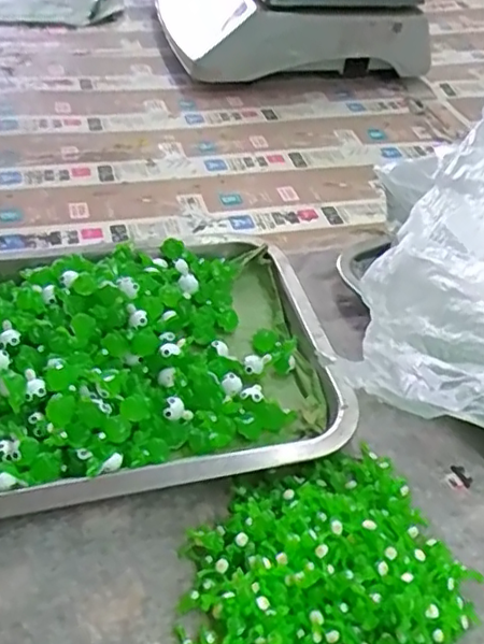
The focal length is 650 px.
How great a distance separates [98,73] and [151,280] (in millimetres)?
390

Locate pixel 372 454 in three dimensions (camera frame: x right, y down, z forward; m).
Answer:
(0.078, 0.079, 0.390)

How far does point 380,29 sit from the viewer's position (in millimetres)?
718

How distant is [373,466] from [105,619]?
168 mm

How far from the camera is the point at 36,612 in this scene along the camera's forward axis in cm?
31.8

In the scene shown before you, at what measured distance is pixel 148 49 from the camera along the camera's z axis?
0.811 meters

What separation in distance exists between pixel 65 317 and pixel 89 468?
0.373 feet

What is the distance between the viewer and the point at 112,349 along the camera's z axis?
1.363ft

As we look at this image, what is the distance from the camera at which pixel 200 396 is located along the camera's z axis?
40.0cm

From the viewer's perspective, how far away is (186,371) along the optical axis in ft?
1.336

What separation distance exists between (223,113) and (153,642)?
0.539 meters

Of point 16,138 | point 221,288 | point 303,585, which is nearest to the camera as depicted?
point 303,585

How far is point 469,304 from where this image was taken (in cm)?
18.4

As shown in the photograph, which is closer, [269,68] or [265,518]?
[265,518]

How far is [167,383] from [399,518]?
158 millimetres

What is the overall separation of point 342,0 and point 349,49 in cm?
5.4

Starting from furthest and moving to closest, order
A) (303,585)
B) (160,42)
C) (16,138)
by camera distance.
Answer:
(160,42), (16,138), (303,585)

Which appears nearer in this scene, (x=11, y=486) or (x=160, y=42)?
(x=11, y=486)

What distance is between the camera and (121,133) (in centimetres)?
65.8

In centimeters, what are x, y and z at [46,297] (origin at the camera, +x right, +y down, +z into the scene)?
(-13.1, -1.7, 43.3)

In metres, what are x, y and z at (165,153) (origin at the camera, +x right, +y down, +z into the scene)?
(-0.076, -0.166, 0.630)

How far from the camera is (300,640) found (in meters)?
0.305

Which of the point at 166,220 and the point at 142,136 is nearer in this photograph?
the point at 166,220
